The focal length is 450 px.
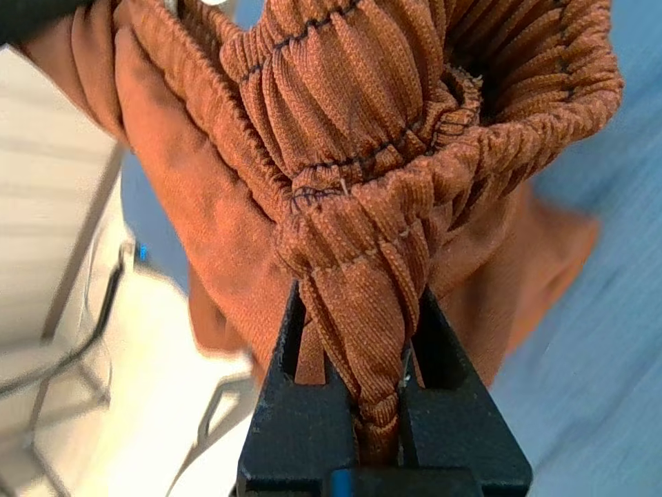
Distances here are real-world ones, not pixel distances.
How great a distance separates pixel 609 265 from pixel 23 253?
1.44 meters

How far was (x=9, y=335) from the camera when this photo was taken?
4.509 feet

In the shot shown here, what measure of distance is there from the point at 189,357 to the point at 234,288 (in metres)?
1.21

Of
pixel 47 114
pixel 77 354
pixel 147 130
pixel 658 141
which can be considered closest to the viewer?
pixel 147 130

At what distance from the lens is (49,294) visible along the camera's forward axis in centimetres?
139.5

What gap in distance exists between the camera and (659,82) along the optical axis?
0.23 metres

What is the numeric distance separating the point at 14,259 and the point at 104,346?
1.247 ft

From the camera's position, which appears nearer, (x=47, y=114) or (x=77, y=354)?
(x=47, y=114)

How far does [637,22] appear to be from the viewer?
0.23 meters

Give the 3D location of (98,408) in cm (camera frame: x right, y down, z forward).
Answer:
(-77.7, 53.5, 145.7)

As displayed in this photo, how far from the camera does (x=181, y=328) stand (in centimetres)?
125.3

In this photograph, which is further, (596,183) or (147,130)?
(596,183)

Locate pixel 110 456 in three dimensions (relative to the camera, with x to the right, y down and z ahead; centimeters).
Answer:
(-73.2, 69.1, 144.4)

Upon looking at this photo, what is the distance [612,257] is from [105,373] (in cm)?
152.8

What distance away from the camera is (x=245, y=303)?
0.14 meters

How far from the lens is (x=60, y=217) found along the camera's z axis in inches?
49.54

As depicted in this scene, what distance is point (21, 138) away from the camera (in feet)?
3.44

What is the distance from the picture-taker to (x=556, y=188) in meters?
0.25

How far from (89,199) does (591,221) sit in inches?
53.34

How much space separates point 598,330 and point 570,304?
0.02 meters

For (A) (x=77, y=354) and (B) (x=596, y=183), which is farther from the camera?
(A) (x=77, y=354)

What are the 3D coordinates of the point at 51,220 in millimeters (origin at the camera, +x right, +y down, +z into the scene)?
(-799, -79, 1244)

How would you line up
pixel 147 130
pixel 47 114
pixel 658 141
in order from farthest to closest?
1. pixel 47 114
2. pixel 658 141
3. pixel 147 130
